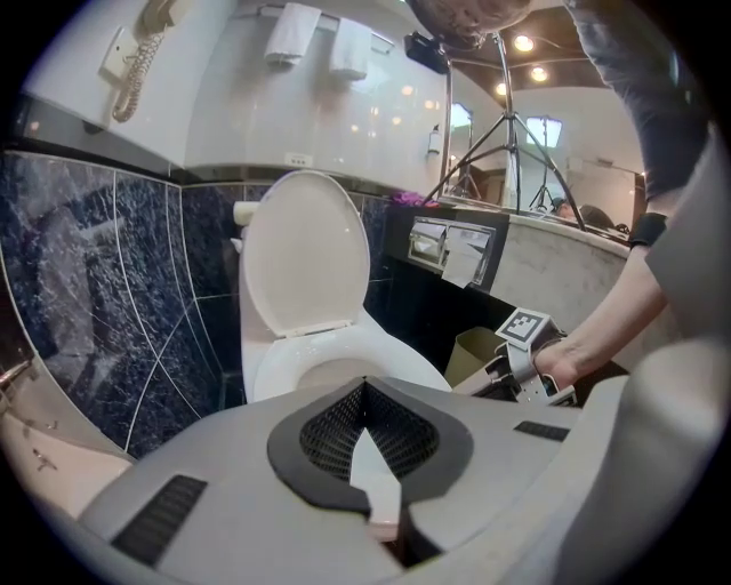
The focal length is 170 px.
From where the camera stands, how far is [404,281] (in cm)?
99.2

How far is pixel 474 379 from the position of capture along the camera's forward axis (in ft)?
0.72

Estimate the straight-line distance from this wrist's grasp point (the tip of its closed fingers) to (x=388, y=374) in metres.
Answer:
0.33

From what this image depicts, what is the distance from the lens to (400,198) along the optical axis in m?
0.71

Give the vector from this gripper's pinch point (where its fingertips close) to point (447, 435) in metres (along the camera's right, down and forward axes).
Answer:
(0.022, -0.002, -0.063)

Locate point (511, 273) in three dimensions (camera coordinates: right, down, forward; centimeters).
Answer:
(38.5, -4.2, 36.2)

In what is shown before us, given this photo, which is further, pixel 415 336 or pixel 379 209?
pixel 415 336

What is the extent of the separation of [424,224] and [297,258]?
0.45 meters

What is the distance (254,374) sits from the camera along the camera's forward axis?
0.33 metres

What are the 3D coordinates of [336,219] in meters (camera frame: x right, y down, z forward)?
(-0.071, -0.201, 0.471)

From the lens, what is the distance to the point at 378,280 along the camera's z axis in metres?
0.90

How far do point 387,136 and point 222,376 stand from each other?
53.34 inches

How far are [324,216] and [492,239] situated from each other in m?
0.47

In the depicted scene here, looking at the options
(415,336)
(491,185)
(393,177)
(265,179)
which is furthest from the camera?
(415,336)

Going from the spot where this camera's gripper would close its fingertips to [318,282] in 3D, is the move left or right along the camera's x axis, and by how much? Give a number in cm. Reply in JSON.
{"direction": "left", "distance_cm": 12.9}

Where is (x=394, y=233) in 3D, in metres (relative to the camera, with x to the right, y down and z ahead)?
(0.147, -0.250, 0.735)

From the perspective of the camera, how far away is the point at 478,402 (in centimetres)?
6.3

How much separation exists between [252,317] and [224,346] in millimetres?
396

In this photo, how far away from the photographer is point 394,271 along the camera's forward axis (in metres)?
0.92

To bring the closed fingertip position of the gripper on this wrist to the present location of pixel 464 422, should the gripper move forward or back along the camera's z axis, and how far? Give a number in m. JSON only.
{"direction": "back", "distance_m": 0.058}

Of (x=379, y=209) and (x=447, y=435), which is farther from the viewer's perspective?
(x=379, y=209)

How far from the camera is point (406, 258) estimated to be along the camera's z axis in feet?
2.28

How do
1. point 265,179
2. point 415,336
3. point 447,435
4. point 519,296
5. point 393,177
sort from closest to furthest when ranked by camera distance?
point 447,435, point 519,296, point 265,179, point 393,177, point 415,336

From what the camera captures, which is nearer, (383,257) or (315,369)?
(315,369)

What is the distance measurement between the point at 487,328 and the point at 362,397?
2.855 ft

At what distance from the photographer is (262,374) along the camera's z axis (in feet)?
1.07
